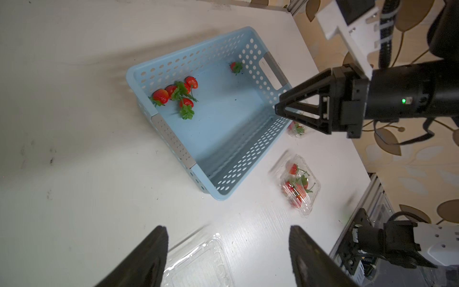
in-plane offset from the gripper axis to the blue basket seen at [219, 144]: 0.8 in to the left, then 2.5 in down.
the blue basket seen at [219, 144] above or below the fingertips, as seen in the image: Above.
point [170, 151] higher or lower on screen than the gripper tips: Higher.
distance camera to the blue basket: 13.1 in.
